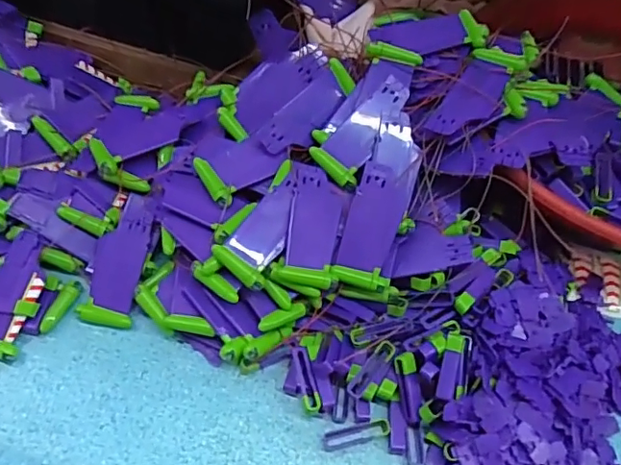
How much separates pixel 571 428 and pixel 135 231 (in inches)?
13.48

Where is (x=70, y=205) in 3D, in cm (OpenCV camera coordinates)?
(-18.6, -2.1, 42.0)

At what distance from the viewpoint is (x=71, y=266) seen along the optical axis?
0.42m

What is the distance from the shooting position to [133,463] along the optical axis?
0.36 metres

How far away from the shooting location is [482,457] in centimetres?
35.0

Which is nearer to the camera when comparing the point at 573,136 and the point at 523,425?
the point at 523,425

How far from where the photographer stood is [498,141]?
0.40 m

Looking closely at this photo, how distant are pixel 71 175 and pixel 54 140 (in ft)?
0.10

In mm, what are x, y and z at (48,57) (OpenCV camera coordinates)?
(-231, -155, 477)

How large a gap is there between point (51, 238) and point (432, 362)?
11.66 inches

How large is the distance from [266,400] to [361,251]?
127 mm

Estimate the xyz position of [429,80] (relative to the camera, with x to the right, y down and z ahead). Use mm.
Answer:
(93, -119, 422)

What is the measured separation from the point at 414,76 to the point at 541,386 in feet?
0.80

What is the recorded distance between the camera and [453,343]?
369 millimetres

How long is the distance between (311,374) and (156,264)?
14.9 centimetres

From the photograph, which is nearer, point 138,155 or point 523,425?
point 523,425

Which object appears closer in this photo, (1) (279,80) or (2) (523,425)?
(2) (523,425)

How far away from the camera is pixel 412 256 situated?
1.332 feet

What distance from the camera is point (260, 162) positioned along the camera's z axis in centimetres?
41.5

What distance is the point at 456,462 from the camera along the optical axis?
353 millimetres

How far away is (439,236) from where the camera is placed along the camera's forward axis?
0.41 metres
